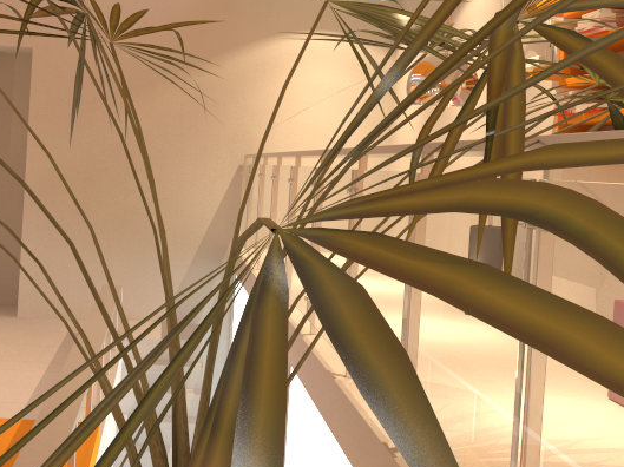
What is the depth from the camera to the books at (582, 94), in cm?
507.4
